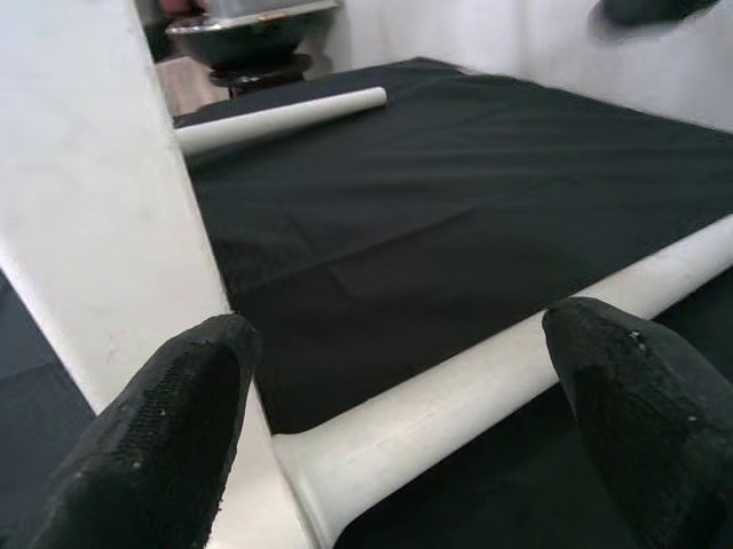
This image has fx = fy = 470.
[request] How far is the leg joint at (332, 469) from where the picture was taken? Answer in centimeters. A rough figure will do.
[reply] Roughly 18 cm.
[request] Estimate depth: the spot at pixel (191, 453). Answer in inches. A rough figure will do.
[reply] Roughly 3 in.
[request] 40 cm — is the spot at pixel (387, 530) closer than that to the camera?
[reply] Yep.
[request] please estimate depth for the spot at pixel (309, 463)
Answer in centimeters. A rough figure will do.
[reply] Roughly 19 cm.
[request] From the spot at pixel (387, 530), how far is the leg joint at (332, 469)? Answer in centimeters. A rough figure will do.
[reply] Roughly 4 cm.
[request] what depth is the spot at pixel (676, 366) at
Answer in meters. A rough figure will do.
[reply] Roughly 0.07 m.
